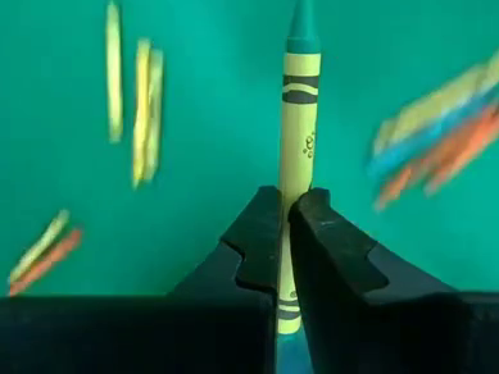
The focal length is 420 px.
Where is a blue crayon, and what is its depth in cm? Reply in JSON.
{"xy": [400, 151], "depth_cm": 27.1}
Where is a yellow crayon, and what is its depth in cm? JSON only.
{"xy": [112, 21], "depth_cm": 26.7}
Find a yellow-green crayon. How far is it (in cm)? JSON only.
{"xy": [300, 80], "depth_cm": 9.5}
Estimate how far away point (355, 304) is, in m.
0.062
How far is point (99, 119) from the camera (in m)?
0.289
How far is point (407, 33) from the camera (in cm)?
25.0
